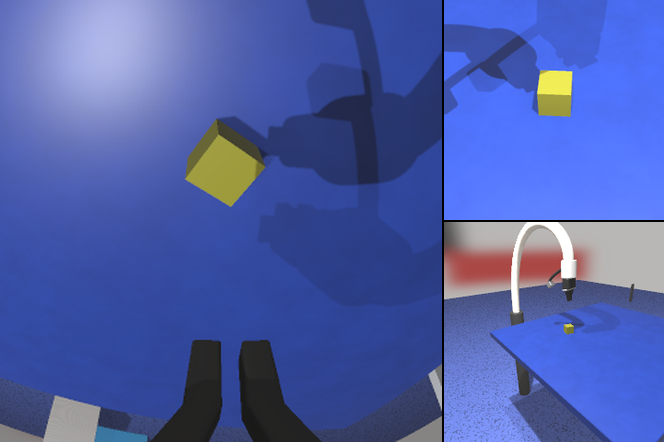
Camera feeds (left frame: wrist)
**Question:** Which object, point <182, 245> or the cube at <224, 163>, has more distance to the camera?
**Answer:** Point <182, 245>

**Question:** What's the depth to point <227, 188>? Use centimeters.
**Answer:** 21.7 cm

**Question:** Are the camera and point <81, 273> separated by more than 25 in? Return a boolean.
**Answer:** False

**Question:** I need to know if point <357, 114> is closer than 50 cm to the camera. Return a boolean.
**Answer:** True

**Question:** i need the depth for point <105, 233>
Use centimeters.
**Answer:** 28.2 cm

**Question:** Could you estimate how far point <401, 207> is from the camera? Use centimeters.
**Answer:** 27.8 cm

